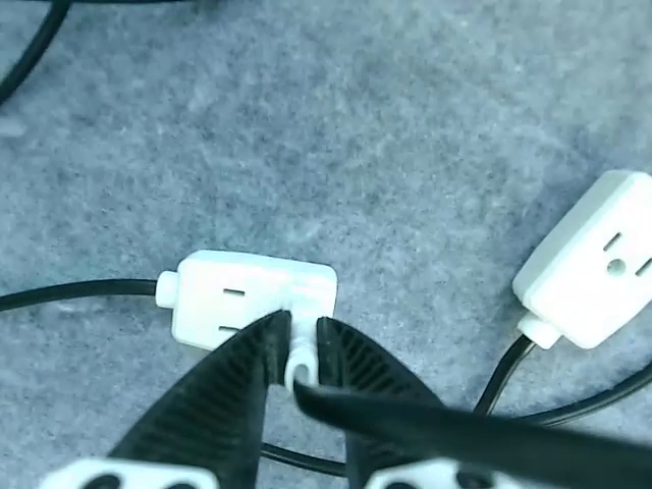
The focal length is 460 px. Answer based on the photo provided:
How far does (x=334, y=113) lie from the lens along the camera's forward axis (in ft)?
0.42

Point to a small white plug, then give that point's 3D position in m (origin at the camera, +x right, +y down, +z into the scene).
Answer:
(297, 365), at (-0.010, 0.031, 0.117)

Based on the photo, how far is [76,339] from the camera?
0.499 ft

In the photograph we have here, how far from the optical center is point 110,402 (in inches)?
6.28

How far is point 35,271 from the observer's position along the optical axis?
145mm

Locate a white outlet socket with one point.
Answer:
(246,290)

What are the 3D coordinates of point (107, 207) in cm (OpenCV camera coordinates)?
(-7.0, -1.1, 13.9)

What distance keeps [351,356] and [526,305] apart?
0.182 ft

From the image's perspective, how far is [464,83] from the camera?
0.411 ft

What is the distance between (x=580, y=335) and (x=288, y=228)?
90 millimetres

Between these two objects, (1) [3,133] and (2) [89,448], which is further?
(2) [89,448]

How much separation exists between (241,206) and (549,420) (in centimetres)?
11.8

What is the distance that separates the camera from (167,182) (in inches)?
5.37

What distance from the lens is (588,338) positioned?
132 mm

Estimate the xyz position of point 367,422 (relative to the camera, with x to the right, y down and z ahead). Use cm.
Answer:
(0.6, 3.5, 9.1)

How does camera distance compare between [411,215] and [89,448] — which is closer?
[411,215]

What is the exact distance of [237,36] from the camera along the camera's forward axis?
122 millimetres

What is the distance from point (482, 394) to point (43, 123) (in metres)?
0.16

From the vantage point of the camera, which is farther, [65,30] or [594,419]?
[594,419]
